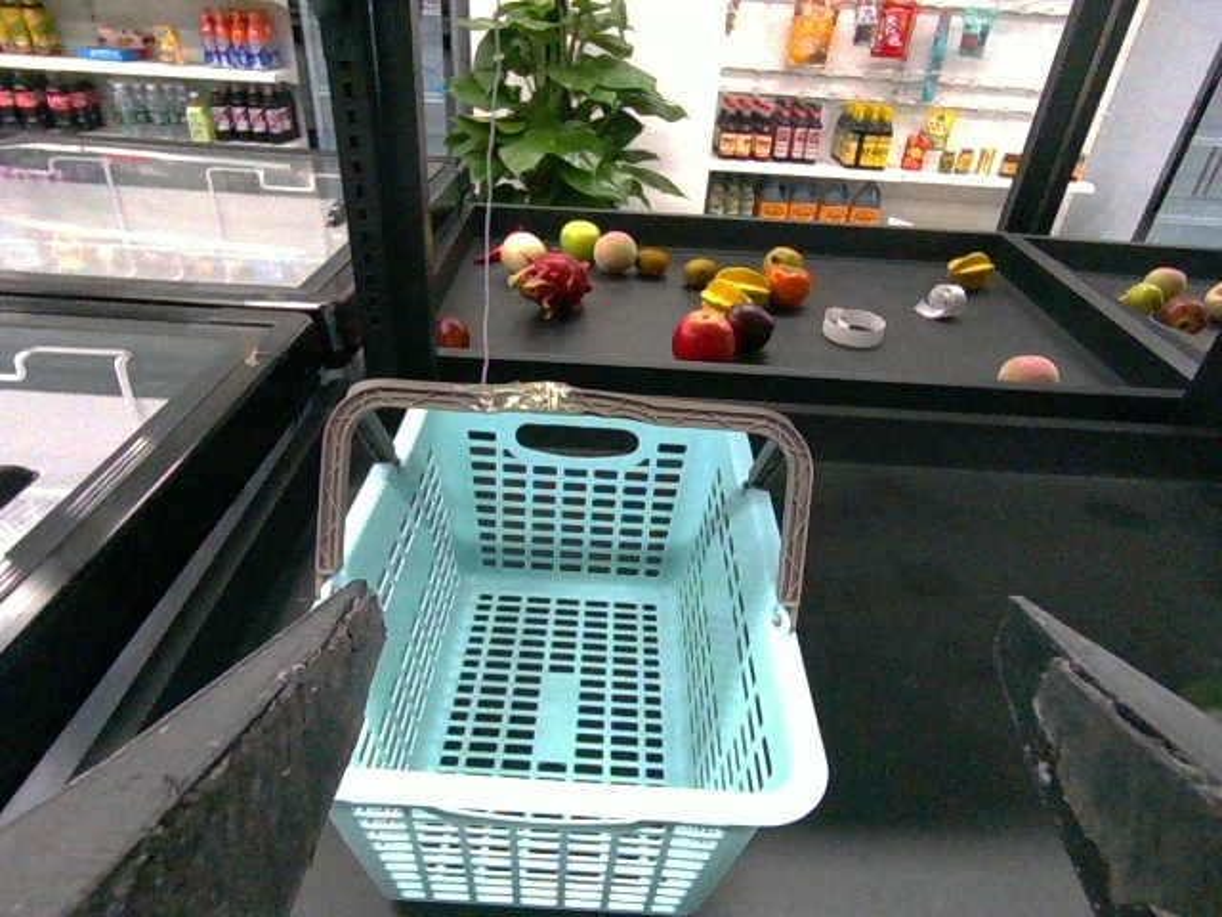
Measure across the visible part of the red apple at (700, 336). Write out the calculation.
True span ≈ 9.5 cm
Opposite edges: (673, 336), (734, 336)
Apparent span = 734 − 673 = 61 px
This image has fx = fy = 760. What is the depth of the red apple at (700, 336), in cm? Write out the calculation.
Distance = focal length × true span / apparent span = 760 × 9.5 / 61 = 118.4 cm
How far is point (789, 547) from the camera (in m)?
0.453
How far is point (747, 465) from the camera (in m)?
0.617
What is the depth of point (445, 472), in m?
0.689
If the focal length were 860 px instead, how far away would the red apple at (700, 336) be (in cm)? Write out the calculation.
Distance = focal length × true span / apparent span = 860 × 9.5 / 61 = 133.9 cm
